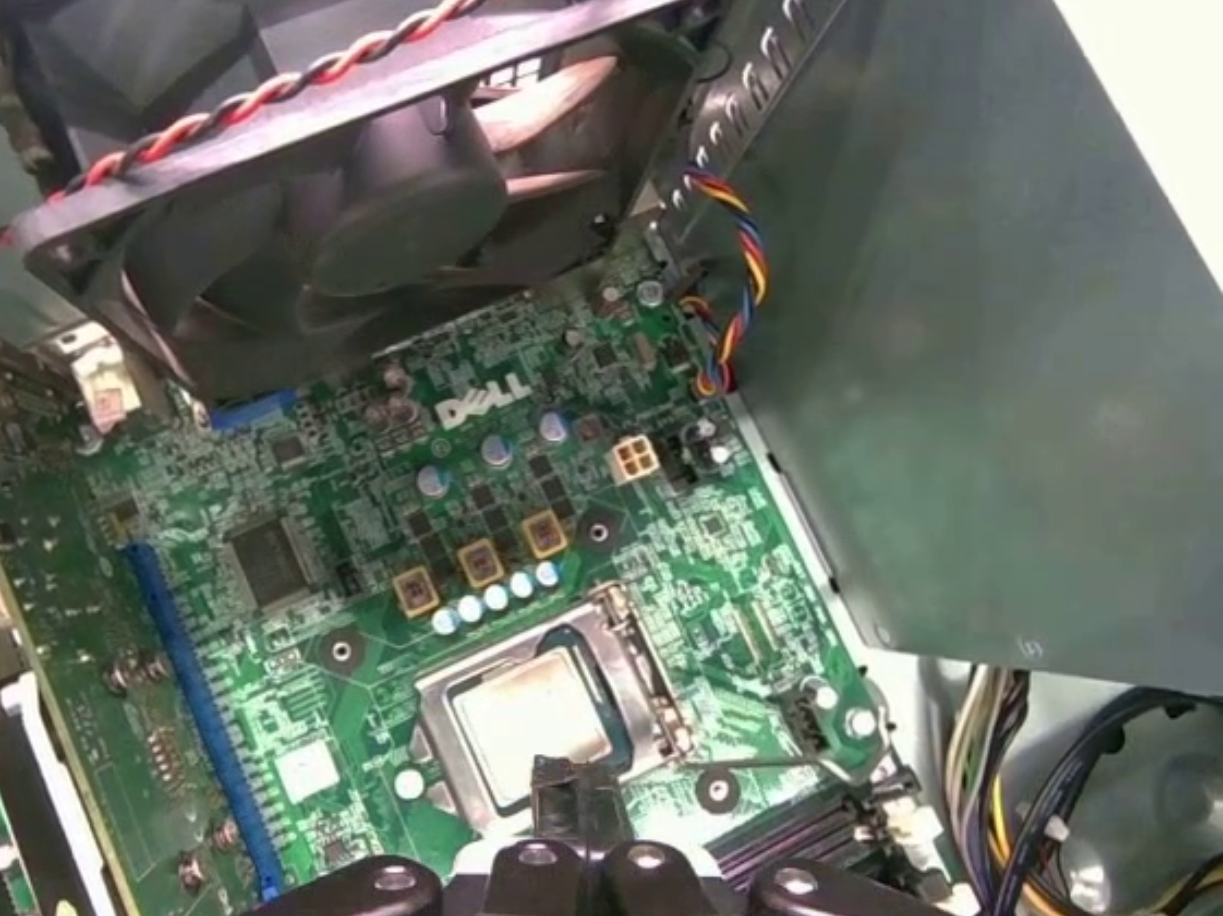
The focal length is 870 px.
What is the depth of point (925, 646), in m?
0.216
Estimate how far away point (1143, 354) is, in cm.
12.1
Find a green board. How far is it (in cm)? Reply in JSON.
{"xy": [703, 555], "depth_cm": 23.9}
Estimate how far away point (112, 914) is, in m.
0.147
